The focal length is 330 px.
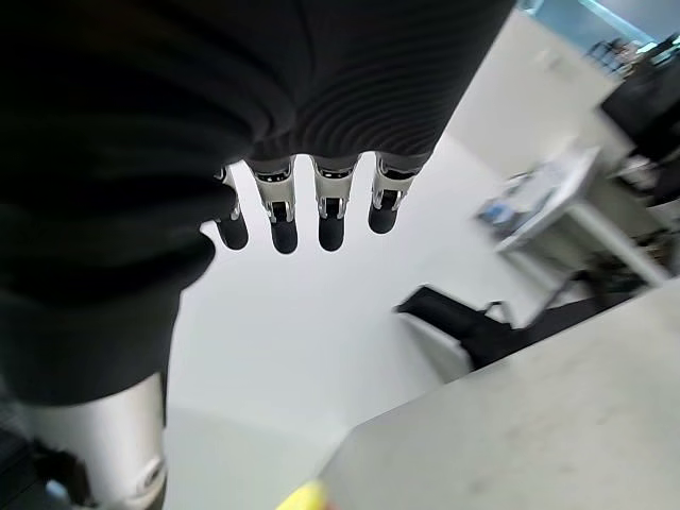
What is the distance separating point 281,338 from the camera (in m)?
0.754

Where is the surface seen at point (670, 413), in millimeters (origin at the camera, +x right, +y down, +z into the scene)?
(286, 117, 271)

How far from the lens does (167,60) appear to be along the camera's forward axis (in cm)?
4.4

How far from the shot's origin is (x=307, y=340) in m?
0.776

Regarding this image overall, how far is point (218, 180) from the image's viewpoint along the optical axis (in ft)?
0.208

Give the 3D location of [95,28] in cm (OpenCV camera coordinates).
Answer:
(-2.8, -3.0, 4.1)

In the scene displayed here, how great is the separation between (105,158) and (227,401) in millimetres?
699

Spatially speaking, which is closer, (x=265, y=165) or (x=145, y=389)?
(x=145, y=389)

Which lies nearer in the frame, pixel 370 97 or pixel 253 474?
pixel 370 97

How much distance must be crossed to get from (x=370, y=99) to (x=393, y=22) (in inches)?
0.66

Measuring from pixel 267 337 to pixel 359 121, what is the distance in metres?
0.704

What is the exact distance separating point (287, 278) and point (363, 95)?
2.493 feet

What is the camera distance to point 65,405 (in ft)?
0.189

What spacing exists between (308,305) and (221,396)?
0.904ft

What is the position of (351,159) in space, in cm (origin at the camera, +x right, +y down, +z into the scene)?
(0.9, -3.8, 11.4)

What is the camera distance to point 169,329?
68mm

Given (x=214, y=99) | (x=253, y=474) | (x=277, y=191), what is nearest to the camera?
(x=214, y=99)

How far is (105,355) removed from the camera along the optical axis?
0.184ft

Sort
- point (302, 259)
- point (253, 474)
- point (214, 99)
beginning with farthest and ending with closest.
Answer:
point (302, 259), point (253, 474), point (214, 99)

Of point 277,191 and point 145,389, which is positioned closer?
point 145,389

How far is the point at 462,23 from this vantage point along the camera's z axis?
2.21 inches

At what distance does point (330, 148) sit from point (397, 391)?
80.4cm

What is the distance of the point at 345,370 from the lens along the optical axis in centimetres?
77.9
